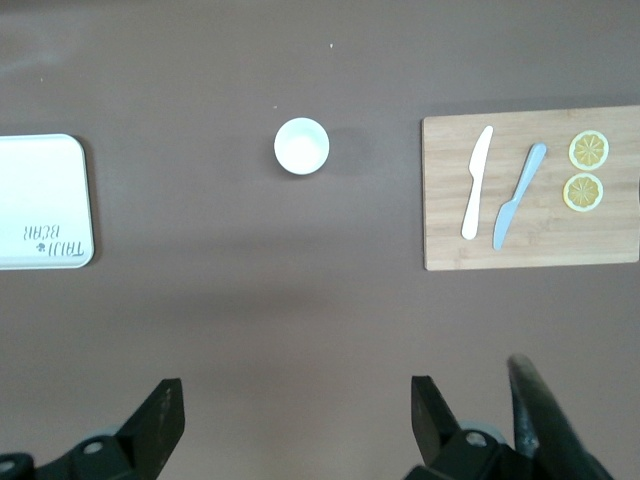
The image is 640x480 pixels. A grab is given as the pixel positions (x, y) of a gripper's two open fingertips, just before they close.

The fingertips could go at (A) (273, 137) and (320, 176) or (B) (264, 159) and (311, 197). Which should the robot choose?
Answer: A

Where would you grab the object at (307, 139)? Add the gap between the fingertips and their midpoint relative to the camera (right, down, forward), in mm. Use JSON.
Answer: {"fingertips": [[292, 178], [299, 116]], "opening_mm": 89, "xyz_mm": [-39, -137, 568]}

